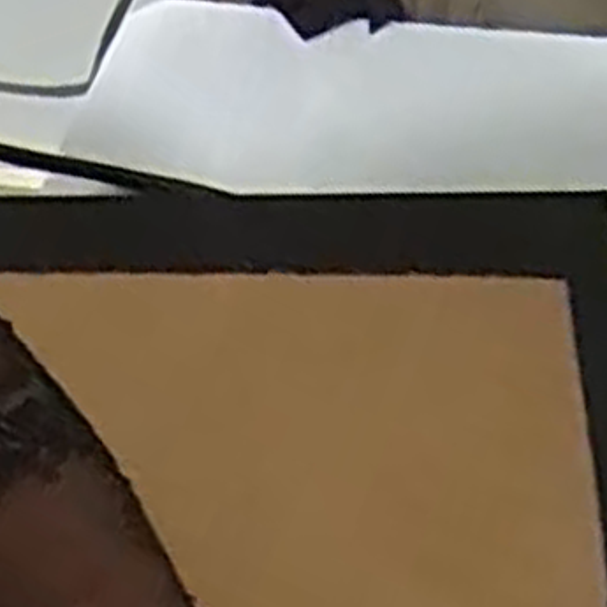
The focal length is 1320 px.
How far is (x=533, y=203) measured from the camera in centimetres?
41.8

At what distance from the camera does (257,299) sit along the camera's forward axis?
0.39m

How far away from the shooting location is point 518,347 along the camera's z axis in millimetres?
392

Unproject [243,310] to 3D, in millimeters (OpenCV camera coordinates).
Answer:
(-18, 2, 390)

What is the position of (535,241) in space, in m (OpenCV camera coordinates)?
(0.072, -0.019, 0.412)

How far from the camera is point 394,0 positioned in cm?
48.1

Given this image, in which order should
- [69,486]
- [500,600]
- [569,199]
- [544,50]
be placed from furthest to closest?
1. [544,50]
2. [569,199]
3. [500,600]
4. [69,486]

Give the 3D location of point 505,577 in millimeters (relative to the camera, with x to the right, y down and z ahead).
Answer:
(53, 72, 358)

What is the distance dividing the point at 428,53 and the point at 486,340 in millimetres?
133

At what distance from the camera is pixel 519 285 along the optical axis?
1.320ft

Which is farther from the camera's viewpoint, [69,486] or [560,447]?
[560,447]

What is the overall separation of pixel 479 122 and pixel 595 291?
0.09 m

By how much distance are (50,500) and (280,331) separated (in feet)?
0.41

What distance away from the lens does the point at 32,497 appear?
0.27 meters

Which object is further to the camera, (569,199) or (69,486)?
(569,199)

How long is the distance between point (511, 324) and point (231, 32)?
0.16m

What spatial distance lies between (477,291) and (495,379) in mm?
31

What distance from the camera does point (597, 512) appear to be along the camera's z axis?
0.37 m

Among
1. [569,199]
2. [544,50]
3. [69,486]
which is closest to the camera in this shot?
[69,486]

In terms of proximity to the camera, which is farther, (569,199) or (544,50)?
(544,50)

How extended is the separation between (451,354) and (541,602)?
0.07m

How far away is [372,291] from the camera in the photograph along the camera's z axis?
15.62 inches

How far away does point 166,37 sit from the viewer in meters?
0.50
